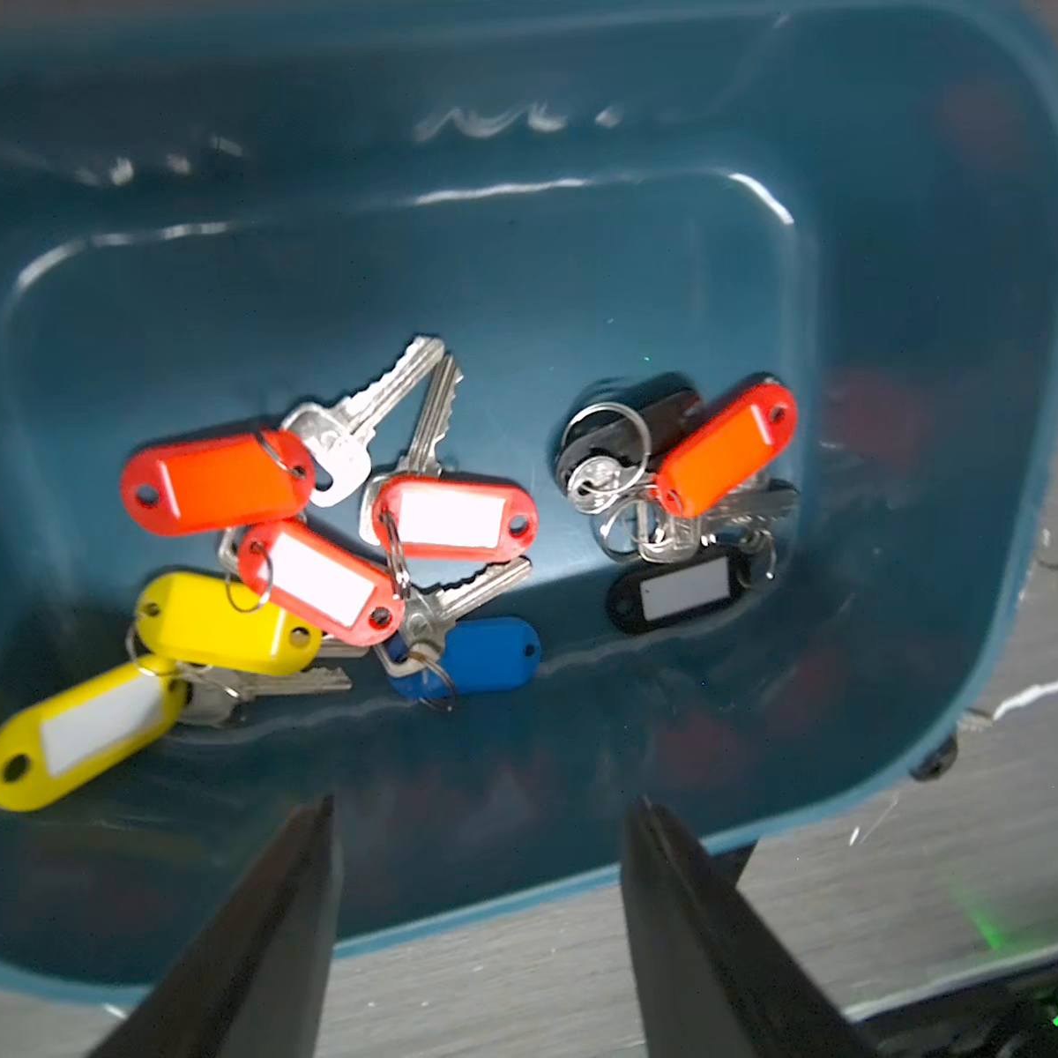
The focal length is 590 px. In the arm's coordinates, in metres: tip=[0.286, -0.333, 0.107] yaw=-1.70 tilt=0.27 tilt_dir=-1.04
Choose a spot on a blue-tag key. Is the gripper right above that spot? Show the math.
Blue-tag key: at (493, 651)
Going straight down, the gripper lands at: (405, 619)
Error right in the image: about 0.026 m
Error up in the image: about -0.013 m
Image right, in the arm's axes = (cos(yaw), sin(yaw)) = (cos(-1.70), sin(-1.70)) = (-0.129, -0.992)
Image up, in the arm's axes = (-sin(yaw), cos(yaw)) = (0.992, -0.129)
Move = error right * image right + error up * image up = 0.026 * (-0.129, -0.992) + (-0.013) * (0.992, -0.129) = (-0.016, -0.024) m
New position = tip + move = (0.286, -0.333) + (-0.016, -0.024) = (0.270, -0.357) m
Length of the move = sqrt((-0.016)^2 + (-0.024)^2) = 0.029 m
Lined up (within 0.02 m)? 0.029 >= 0.02, so no
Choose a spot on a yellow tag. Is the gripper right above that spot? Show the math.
Yellow tag: at (63, 740)
Going straight down, the gripper lands at: (405, 619)
Error right in the image: about -0.083 m
Error up in the image: about -0.012 m
Image right, in the arm's axes = (cos(yaw), sin(yaw)) = (cos(-1.70), sin(-1.70)) = (-0.129, -0.992)
Image up, in the arm's axes = (-sin(yaw), cos(yaw)) = (0.992, -0.129)
Move = error right * image right + error up * image up = -0.083 * (-0.129, -0.992) + (-0.012) * (0.992, -0.129) = (-0.001, 0.084) m
New position = tip + move = (0.286, -0.333) + (-0.001, 0.084) = (0.285, -0.249) m
Length of the move = sqrt((-0.001)^2 + 0.084^2) = 0.084 m
Lined up (within 0.02 m)? 0.084 >= 0.02, so no
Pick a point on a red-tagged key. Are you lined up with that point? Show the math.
Red-tagged key: at (222, 482)
Going straight down, the gripper lands at: (405, 619)
Error right in the image: about -0.045 m
Error up in the image: about 0.041 m
Image right, in the arm's axes = (cos(yaw), sin(yaw)) = (cos(-1.70), sin(-1.70)) = (-0.129, -0.992)
Image up, in the arm's axes = (-sin(yaw), cos(yaw)) = (0.992, -0.129)
Move = error right * image right + error up * image up = -0.045 * (-0.129, -0.992) + 0.041 * (0.992, -0.129) = (0.046, 0.039) m
New position = tip + move = (0.286, -0.333) + (0.046, 0.039) = (0.332, -0.294) m
Length of the move = sqrt(0.046^2 + 0.039^2) = 0.060 m
Lined up (within 0.02 m)? 0.060 >= 0.02, so no
